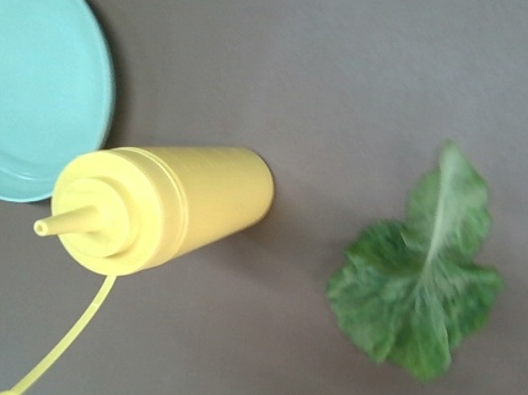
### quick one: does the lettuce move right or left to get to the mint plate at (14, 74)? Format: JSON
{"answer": "left"}

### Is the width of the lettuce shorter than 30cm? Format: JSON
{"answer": true}

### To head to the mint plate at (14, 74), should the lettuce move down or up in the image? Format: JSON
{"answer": "up"}

